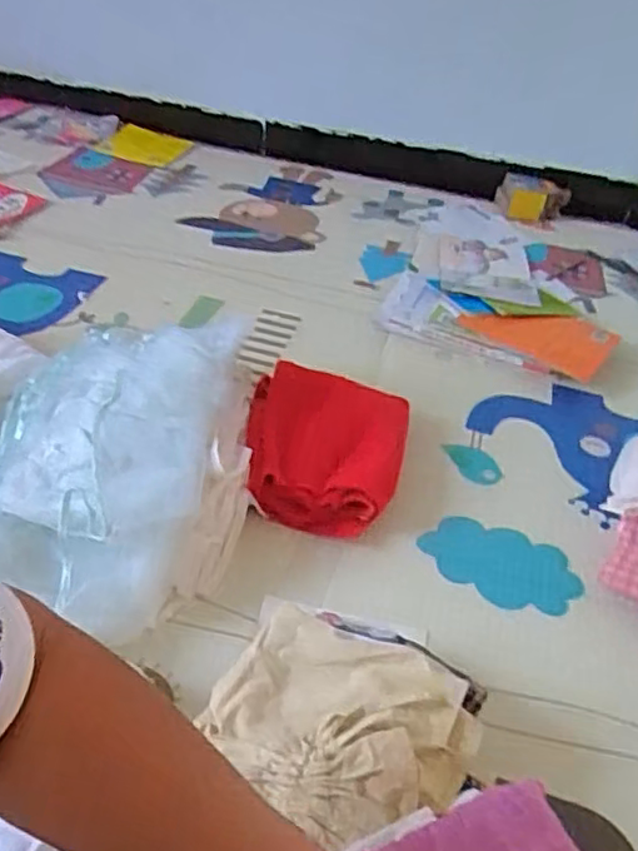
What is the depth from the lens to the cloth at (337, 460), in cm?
82.6
